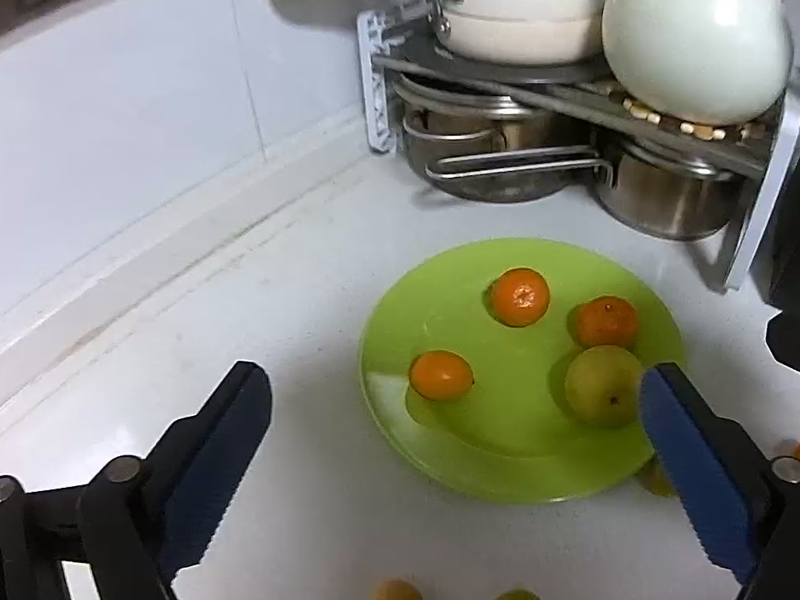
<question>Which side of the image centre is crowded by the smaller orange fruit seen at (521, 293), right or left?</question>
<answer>right</answer>
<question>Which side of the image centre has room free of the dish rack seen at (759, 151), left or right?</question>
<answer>left</answer>
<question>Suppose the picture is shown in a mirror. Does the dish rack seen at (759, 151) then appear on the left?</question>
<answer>yes</answer>
